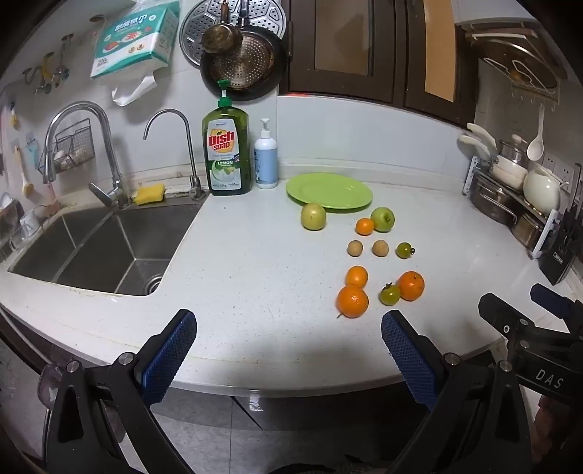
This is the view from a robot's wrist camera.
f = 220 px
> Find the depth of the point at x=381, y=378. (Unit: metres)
0.201 metres
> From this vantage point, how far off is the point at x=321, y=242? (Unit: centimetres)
39.8 centimetres
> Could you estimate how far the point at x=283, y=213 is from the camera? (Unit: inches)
18.9 inches
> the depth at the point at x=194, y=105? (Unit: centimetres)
50.3 centimetres
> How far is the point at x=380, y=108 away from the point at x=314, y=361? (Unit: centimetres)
66.2 centimetres
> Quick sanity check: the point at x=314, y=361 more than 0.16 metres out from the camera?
yes
